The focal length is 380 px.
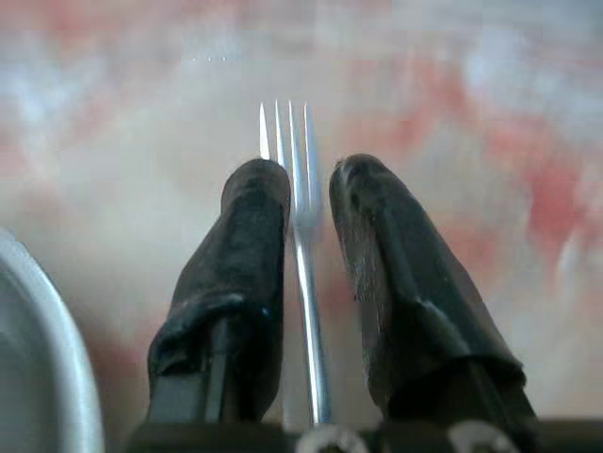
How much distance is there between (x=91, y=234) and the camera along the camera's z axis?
0.144 metres

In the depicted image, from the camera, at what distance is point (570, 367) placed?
0.116 meters

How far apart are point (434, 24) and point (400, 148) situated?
0.508 feet

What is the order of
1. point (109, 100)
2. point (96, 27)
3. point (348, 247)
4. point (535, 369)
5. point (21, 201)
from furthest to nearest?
point (96, 27) → point (109, 100) → point (21, 201) → point (535, 369) → point (348, 247)

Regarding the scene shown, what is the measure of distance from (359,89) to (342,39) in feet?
0.202

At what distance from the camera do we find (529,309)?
129 mm

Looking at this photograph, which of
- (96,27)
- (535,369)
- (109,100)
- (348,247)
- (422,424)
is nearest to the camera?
(422,424)

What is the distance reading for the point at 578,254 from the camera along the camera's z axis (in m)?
0.146

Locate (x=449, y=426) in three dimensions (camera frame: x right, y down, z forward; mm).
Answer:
(25, 34, 61)

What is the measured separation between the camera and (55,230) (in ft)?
0.477

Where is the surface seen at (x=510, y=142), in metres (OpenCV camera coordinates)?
(0.110, -0.041, 0.193)

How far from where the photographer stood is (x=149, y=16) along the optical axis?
0.876ft

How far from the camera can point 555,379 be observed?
0.373 feet

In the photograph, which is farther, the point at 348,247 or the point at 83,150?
the point at 83,150

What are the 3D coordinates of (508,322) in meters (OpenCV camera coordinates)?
(0.071, 0.034, 0.126)

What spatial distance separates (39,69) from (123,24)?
6.9 centimetres

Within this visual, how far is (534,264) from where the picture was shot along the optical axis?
14.1 centimetres

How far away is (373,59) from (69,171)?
0.610 ft

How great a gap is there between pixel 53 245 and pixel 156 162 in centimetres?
5.5

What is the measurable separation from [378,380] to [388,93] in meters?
0.183

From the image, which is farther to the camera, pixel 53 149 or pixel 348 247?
pixel 53 149

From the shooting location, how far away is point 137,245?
5.55 inches

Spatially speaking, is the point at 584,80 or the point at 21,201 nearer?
the point at 21,201
